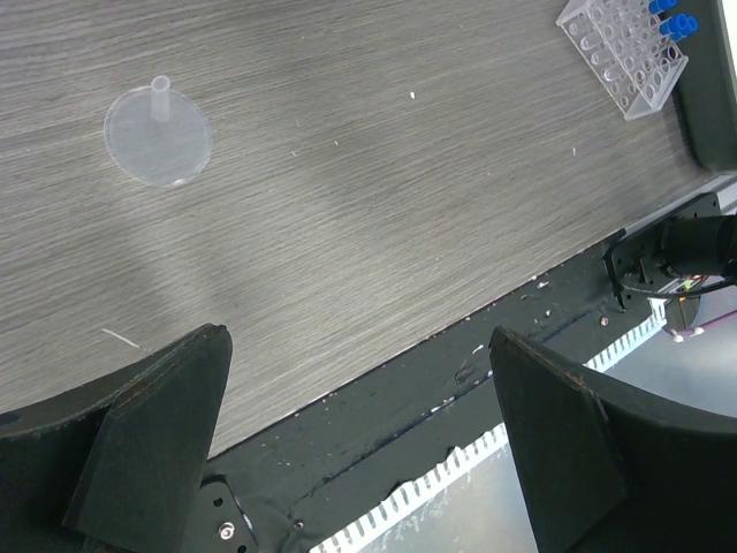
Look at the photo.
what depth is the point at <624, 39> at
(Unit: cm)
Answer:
43.6cm
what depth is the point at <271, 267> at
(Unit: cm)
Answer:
32.2cm
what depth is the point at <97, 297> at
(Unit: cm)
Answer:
27.8cm
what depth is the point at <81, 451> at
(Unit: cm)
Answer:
7.1cm
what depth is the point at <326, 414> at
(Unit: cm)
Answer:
34.4cm
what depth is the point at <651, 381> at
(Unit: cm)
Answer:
50.8cm
